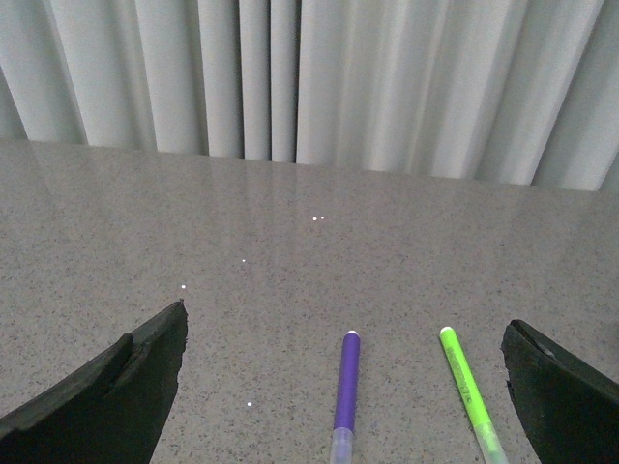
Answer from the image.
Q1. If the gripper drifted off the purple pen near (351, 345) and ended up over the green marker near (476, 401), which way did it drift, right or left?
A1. right

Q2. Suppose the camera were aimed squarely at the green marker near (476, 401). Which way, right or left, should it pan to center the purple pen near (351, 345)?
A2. left

